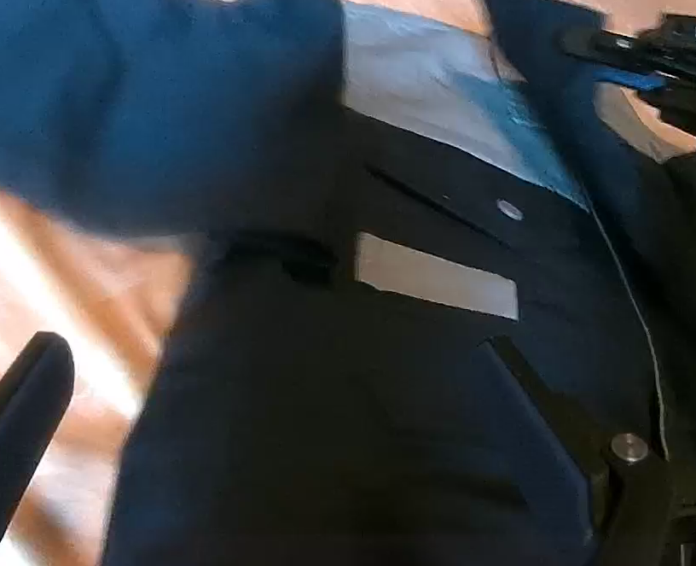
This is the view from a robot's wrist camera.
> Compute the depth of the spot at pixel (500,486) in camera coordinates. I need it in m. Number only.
0.172
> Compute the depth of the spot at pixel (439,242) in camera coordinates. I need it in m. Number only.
0.226
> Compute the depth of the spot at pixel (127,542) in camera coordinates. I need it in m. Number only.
0.126
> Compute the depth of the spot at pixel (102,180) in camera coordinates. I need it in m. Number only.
0.184
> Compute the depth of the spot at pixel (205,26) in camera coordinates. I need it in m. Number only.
0.253
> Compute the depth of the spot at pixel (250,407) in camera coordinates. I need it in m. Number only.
0.158
